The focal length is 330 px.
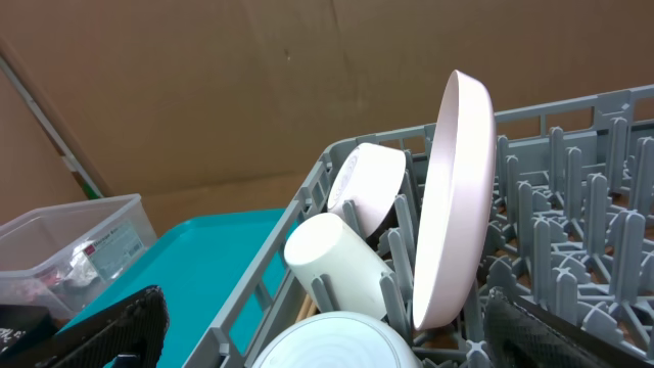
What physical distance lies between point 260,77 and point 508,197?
0.468 metres

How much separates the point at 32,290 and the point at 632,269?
0.629m

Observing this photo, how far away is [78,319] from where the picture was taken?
42.8 centimetres

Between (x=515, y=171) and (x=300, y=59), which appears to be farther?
(x=300, y=59)

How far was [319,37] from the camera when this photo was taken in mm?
557

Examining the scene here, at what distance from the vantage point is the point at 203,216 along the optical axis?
59.2 cm

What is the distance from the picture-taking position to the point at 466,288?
170 millimetres

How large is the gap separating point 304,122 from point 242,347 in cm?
43.0

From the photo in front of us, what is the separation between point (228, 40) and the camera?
0.604 m

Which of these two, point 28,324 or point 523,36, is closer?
point 28,324

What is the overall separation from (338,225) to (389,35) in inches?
15.04

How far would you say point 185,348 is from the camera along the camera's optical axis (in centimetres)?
34.4

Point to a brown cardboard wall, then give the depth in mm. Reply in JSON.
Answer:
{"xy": [255, 82], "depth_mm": 632}

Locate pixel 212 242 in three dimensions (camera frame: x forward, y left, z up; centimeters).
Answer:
(53.4, 18.1, -9.7)

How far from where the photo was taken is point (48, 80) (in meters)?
0.821

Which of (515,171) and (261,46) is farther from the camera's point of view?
(261,46)

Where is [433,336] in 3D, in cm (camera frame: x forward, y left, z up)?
(27.1, -9.0, -12.7)

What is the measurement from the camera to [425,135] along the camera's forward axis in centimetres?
43.5
